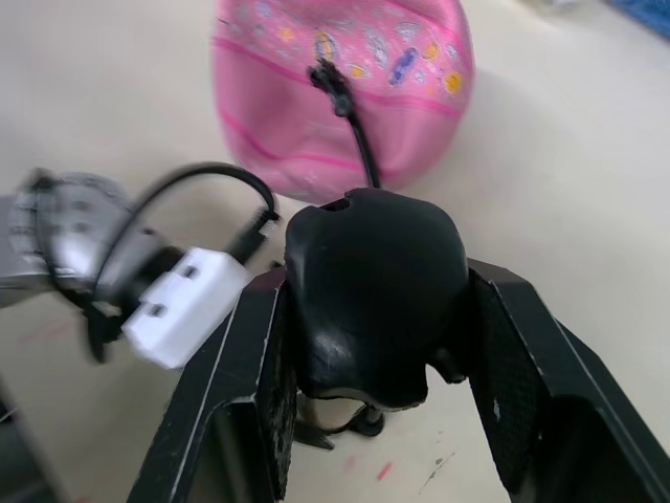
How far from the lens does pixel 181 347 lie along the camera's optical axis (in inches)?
6.48

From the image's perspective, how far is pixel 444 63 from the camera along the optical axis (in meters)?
0.215

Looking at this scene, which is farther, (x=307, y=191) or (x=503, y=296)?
(x=307, y=191)

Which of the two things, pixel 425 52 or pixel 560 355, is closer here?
pixel 560 355

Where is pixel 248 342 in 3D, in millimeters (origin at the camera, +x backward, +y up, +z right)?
(-64, -15, -14)

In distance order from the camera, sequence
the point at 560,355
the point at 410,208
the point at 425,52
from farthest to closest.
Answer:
the point at 425,52 > the point at 410,208 > the point at 560,355

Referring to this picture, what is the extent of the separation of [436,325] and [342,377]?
0.019 metres

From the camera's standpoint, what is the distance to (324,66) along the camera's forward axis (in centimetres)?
25.4

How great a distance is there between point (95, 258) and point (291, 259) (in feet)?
0.541

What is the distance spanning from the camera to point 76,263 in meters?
0.204

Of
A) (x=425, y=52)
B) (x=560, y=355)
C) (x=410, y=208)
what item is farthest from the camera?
(x=425, y=52)

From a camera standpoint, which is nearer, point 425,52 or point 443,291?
point 443,291

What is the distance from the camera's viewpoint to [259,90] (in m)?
0.259

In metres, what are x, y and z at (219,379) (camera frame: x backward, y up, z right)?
(-0.060, -0.019, -0.017)

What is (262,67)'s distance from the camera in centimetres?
25.9

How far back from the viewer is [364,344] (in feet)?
0.236

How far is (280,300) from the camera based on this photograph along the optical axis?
76 mm

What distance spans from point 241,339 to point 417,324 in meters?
0.031

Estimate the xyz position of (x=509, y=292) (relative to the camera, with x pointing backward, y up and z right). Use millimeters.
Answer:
(-72, -8, 31)

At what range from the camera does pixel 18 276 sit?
207mm

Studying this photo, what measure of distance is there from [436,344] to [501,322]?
0.012 m
